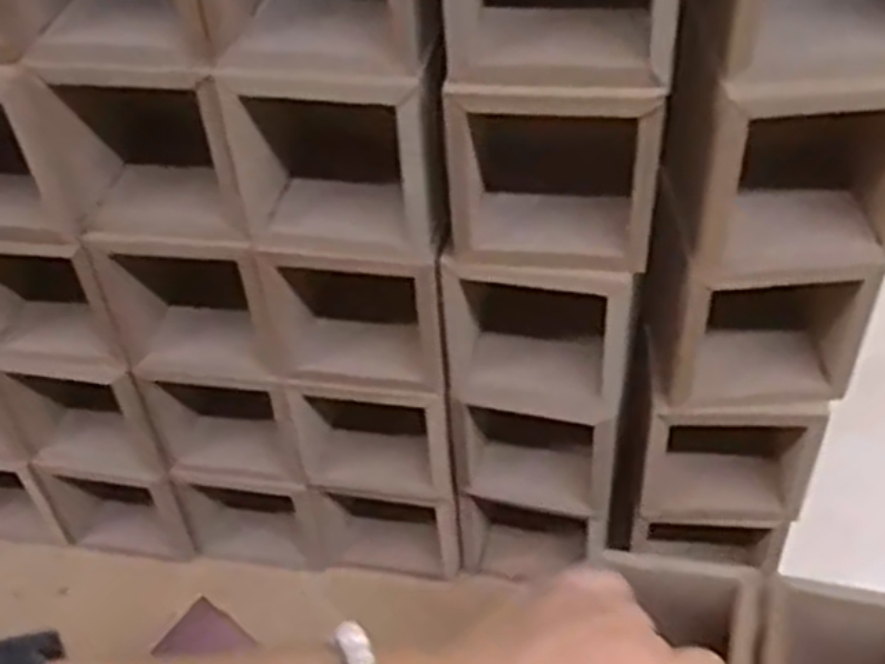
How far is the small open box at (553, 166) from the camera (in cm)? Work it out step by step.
Edge pixels: (446, 171), (656, 171)
Actual size ≈ 6.5 cm
Size in pixels = 656 - 446 = 210 px
Focal length ≈ 1050 px
Depth = focal length * actual size / size in pixels = 1050 * 6.5 / 210 = 32.5 cm
